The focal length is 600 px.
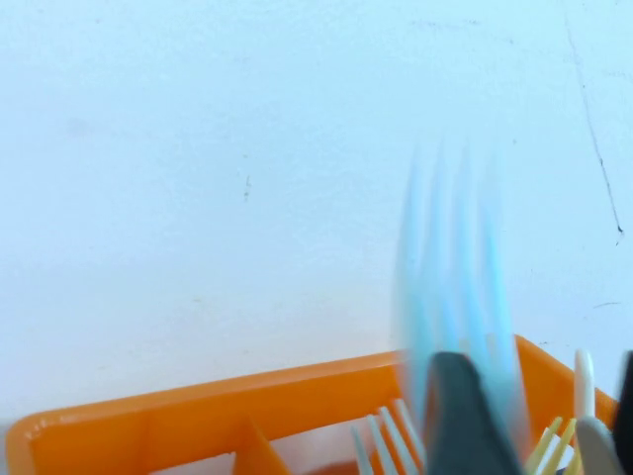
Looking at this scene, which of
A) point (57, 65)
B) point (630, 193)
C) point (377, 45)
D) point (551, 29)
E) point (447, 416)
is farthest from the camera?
point (630, 193)

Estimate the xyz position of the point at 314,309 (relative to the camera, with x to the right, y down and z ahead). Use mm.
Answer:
(0, 24, 227)

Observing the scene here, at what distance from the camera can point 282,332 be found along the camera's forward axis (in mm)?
224

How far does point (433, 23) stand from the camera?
208 mm

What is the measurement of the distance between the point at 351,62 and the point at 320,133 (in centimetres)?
2.5

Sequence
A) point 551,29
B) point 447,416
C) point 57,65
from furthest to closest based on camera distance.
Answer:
1. point 551,29
2. point 57,65
3. point 447,416

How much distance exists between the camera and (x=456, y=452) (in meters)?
0.077

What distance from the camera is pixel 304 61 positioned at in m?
0.190

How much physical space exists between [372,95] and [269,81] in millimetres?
39

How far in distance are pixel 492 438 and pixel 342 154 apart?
141 millimetres

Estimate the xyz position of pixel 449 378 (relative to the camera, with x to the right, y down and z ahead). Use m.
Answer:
(0.022, 0.022, 0.097)

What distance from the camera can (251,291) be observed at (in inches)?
8.31

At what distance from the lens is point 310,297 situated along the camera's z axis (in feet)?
0.735

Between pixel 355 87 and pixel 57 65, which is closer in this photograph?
pixel 57 65

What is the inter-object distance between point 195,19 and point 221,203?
5.6 cm

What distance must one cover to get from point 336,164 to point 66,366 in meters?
0.110

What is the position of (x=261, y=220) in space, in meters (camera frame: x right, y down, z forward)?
(-0.018, -0.009, 0.203)

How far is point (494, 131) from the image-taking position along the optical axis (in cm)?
23.7

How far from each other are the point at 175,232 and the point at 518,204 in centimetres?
14.9

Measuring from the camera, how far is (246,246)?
204 millimetres

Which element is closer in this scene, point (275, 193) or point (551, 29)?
point (275, 193)

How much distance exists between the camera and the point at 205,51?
6.88 inches

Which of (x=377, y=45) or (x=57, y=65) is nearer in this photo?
(x=57, y=65)
